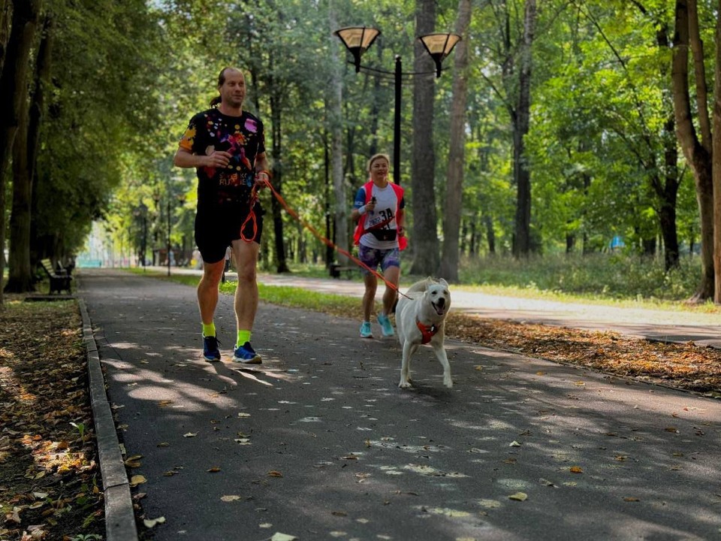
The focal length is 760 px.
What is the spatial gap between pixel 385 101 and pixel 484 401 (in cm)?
3934

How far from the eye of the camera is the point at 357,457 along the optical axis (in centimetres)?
432

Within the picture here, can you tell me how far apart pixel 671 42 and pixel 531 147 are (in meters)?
10.5

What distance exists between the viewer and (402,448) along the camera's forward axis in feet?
14.8

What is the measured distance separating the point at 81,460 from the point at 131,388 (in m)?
1.89

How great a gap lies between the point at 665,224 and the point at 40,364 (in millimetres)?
18903

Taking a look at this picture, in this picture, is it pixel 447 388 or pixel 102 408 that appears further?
pixel 447 388

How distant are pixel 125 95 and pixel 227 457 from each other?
19.9 m

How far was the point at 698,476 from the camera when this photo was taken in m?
4.00

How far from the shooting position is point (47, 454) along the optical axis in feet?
15.5

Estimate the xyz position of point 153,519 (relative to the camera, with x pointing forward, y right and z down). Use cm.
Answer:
(338, -92, 111)

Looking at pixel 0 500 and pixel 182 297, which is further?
pixel 182 297

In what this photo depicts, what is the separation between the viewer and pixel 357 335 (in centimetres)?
1022

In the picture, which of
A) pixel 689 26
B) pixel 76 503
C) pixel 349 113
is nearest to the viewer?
pixel 76 503

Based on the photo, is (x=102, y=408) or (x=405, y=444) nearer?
(x=405, y=444)

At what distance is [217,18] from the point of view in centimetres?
2089

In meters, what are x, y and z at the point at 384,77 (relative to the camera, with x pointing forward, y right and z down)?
(39.25, 1.26, -10.01)

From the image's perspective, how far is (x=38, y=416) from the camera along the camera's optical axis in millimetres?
5742

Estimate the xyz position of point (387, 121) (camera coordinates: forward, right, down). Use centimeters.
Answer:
(4559, 165, -897)

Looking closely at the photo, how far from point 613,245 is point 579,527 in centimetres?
2855

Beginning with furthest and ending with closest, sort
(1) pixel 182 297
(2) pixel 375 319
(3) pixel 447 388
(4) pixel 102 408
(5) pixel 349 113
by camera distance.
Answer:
(5) pixel 349 113, (1) pixel 182 297, (2) pixel 375 319, (3) pixel 447 388, (4) pixel 102 408

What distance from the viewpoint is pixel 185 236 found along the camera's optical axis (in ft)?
229

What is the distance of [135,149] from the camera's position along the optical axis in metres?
25.9
